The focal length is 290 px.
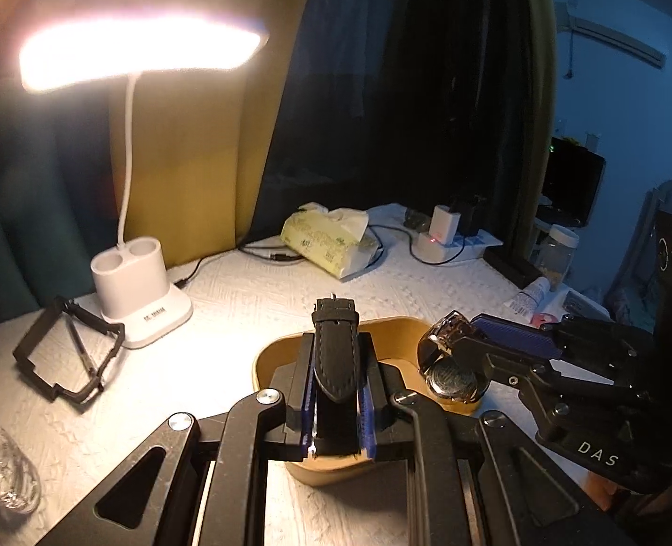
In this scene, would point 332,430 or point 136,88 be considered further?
point 136,88

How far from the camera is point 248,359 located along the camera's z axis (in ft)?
0.86

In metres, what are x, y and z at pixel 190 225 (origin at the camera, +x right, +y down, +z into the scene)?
(-0.197, -0.063, 0.353)

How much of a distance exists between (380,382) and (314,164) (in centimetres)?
48.2

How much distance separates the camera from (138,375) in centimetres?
21.4

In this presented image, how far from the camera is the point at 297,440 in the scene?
0.220ft

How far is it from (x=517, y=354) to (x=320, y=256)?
30.1cm

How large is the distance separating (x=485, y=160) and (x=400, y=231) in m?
0.59

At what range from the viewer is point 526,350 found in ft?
0.44

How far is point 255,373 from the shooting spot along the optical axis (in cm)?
18.6

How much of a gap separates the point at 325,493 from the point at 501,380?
5.62 inches

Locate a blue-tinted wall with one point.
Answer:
(631, 98)

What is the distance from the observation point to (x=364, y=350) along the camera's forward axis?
107mm

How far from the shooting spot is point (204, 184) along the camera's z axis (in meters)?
0.33

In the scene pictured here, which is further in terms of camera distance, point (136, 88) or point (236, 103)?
point (236, 103)

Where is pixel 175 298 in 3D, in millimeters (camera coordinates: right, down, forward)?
(-187, 31, 301)

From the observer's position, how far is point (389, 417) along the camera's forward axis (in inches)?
2.98
